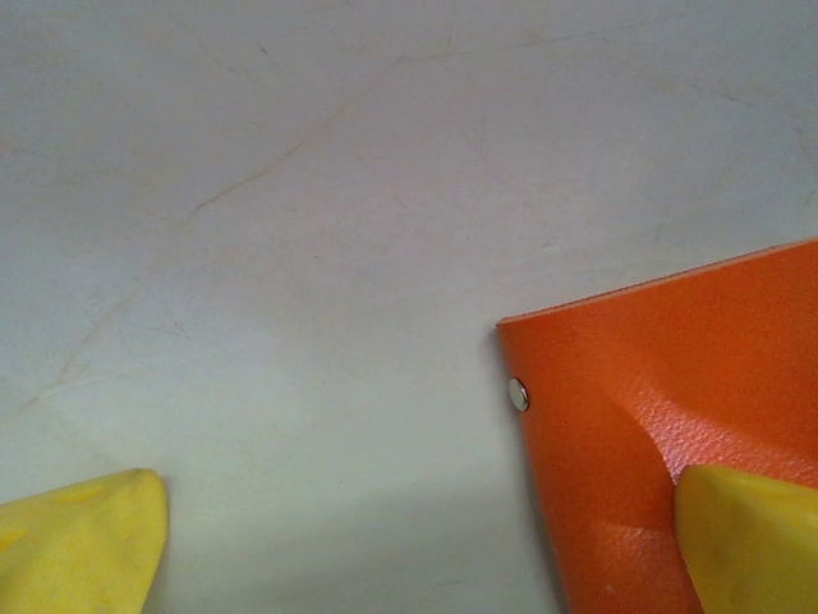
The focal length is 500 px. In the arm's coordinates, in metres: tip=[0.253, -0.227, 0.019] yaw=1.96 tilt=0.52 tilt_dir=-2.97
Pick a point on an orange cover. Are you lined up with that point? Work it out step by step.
Orange cover: at (662, 376)
Spot straight below the gripper: (414, 484)
Gap right in the image ~ 0.045 m
Gap up in the image ~ 0.021 m
Image right, in the arm's axes = (cos(yaw), sin(yaw)) = (cos(1.96), sin(1.96)) = (-0.379, 0.925)
Image up, in the arm's axes = (-sin(yaw), cos(yaw)) = (-0.925, -0.379)
Move = gap right * image right + gap up * image up = 0.045 * (-0.379, 0.925) + 0.021 * (-0.925, -0.379) = (-0.036, 0.034) m
New position = tip + move = (0.253, -0.227) + (-0.036, 0.034) = (0.217, -0.193) m
Distance to move = sqrt((-0.036)**2 + 0.034**2) = 0.050 m
Lined up (within 0.02 m)? 0.050 >= 0.02, so no
